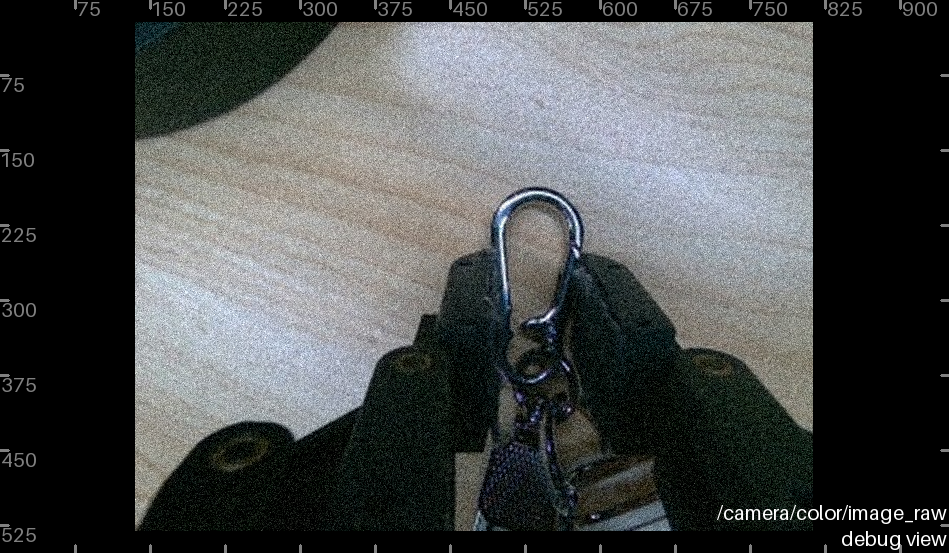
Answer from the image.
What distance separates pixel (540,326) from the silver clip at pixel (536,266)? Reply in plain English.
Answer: Straight-line distance, pixel (540,326) to the silver clip at pixel (536,266): 20 mm.
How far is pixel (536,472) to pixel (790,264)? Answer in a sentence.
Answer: Measured in 3D, the distance from pixel (536,472) to pixel (790,264) is 77 mm.
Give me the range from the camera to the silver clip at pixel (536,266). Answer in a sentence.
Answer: The silver clip at pixel (536,266) sits 107 mm from the camera.
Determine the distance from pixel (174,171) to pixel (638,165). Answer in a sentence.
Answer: The Euclidean distance from pixel (174,171) to pixel (638,165) measures 111 mm.
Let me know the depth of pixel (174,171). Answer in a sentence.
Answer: The z-distance from the camera to pixel (174,171) is 114 mm.
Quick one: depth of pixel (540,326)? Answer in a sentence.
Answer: Looking through the camera, pixel (540,326) is about 91 mm away.
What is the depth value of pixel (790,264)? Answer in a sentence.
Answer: Looking through the camera, pixel (790,264) is about 105 mm away.
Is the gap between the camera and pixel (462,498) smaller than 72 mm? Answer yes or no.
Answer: no
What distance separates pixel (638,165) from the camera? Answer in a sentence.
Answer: The z-distance from the camera to pixel (638,165) is 107 mm.
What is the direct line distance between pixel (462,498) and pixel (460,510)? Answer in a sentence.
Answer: The Euclidean distance from pixel (462,498) to pixel (460,510) measures 6 mm.
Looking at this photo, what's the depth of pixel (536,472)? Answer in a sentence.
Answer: Pixel (536,472) is at a depth of 86 mm.
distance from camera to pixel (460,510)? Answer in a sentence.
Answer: The camera is separated from pixel (460,510) by 98 mm.
